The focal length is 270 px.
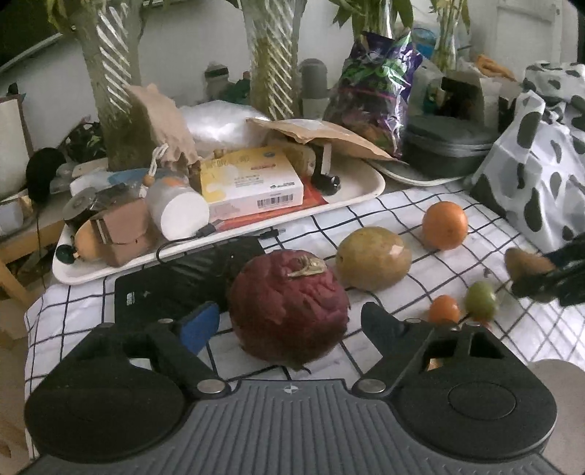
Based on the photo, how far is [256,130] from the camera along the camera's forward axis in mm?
338

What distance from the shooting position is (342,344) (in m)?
0.190

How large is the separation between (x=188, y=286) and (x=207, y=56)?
0.782m

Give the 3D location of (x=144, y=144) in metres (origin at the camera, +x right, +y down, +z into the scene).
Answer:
(-0.205, -0.139, 0.326)

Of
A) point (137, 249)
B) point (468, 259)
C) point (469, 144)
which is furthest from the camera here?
point (469, 144)

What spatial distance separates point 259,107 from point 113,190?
0.792 feet

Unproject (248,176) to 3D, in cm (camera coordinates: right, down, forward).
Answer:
(-4.7, -7.6, 30.1)

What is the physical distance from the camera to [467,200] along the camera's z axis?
33.6cm

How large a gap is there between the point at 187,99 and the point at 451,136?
727mm

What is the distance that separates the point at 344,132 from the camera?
0.346 meters

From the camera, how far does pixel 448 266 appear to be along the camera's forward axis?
0.245 metres

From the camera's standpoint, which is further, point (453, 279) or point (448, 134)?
point (448, 134)

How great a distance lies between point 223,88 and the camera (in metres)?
0.632

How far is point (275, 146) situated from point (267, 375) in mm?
285

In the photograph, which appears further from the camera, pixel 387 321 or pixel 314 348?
pixel 314 348

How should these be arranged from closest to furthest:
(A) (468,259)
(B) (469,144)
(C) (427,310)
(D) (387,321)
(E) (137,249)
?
(D) (387,321) → (C) (427,310) → (E) (137,249) → (A) (468,259) → (B) (469,144)

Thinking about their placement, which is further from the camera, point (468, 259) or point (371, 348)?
point (468, 259)

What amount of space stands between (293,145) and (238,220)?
138mm

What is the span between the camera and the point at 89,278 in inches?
8.30

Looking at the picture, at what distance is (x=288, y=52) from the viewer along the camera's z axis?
0.325 meters

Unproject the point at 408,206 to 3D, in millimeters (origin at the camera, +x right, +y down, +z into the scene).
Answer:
(151, -47, 321)

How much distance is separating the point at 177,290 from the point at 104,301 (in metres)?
0.081

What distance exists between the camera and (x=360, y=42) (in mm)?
372
